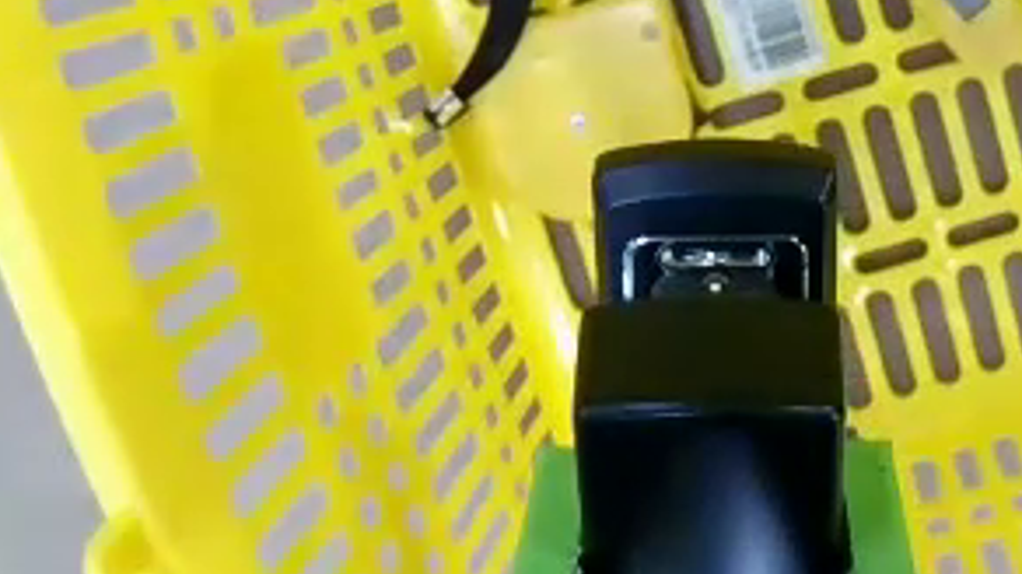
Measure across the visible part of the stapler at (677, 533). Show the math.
True size ≈ 2.6 cm
Edge pixels: (579, 533), (848, 533)
Size in pixels = 848 - 579 = 269 px
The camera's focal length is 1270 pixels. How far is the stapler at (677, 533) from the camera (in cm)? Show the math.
Depth = focal length · true size / size in pixels = 1270 · 2.6 / 269 = 12.3 cm
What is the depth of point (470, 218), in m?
0.353
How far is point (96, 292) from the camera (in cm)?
19.6
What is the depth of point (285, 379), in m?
0.244
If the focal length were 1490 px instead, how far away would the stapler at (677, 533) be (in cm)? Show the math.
Depth = focal length · true size / size in pixels = 1490 · 2.6 / 269 = 14.4 cm
